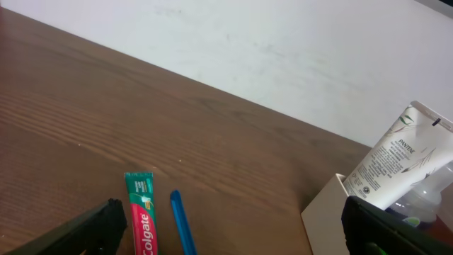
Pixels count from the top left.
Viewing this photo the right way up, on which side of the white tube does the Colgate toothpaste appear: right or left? left
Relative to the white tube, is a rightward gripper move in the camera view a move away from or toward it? toward
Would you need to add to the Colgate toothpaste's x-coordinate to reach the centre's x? yes
